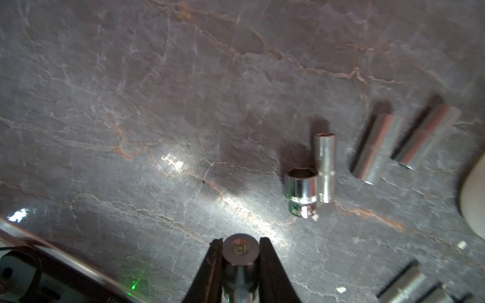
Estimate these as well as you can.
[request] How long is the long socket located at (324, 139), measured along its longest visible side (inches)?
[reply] 2.0 inches
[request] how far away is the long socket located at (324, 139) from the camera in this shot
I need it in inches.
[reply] 4.7 inches
